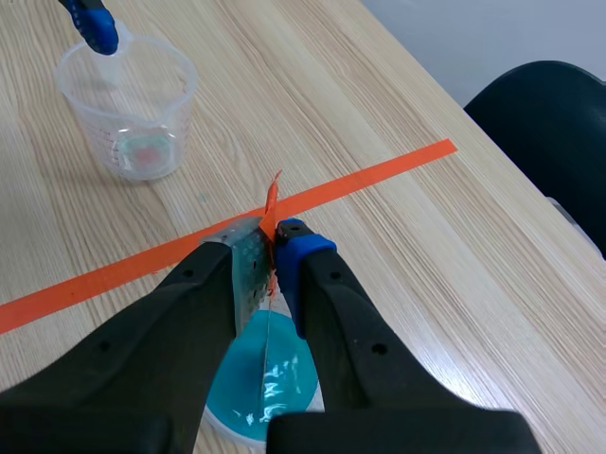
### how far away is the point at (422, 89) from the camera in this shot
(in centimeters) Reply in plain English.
Measured from the camera, the point at (422, 89) is 49.3 cm away.

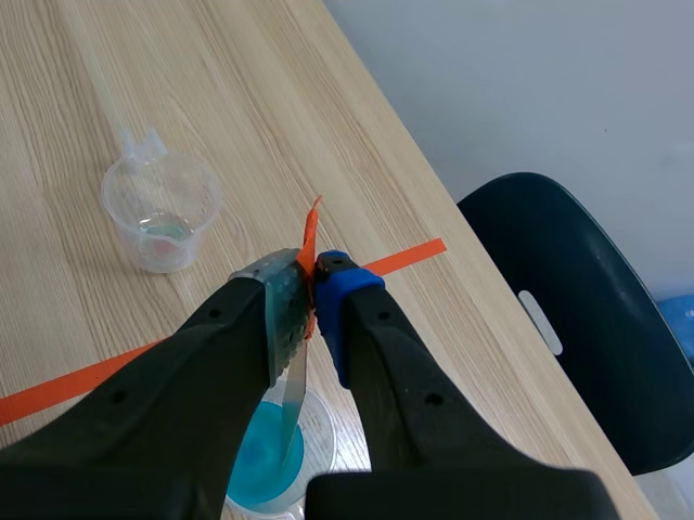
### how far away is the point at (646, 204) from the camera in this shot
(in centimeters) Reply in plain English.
Measured from the camera, the point at (646, 204) is 122.2 cm away.

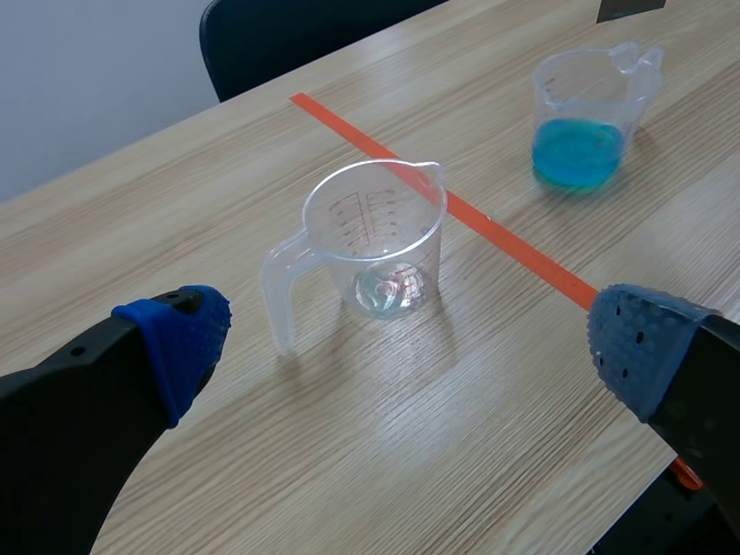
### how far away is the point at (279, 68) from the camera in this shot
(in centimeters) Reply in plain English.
Measured from the camera, the point at (279, 68) is 66.6 cm away.

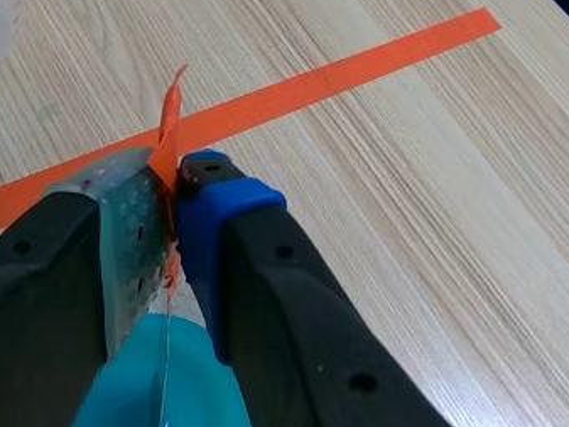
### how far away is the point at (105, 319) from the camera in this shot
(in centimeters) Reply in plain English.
Measured from the camera, the point at (105, 319) is 10.9 cm away.

